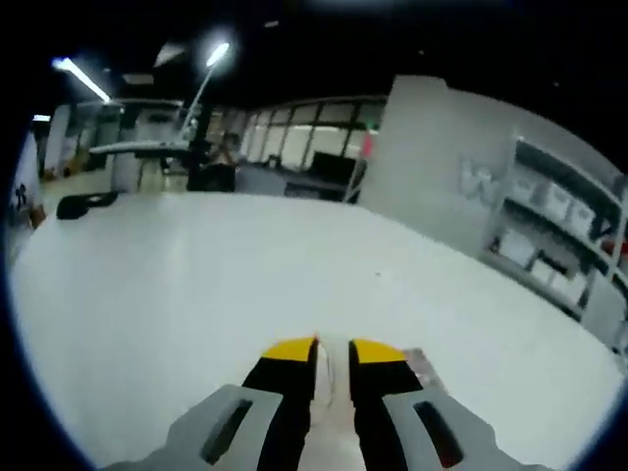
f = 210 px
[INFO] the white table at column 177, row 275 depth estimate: 184 mm
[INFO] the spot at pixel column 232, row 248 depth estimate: 281 mm
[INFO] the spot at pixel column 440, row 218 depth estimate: 2021 mm
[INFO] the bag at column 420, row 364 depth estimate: 129 mm
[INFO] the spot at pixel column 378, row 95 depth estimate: 2758 mm
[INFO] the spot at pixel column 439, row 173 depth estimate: 1986 mm
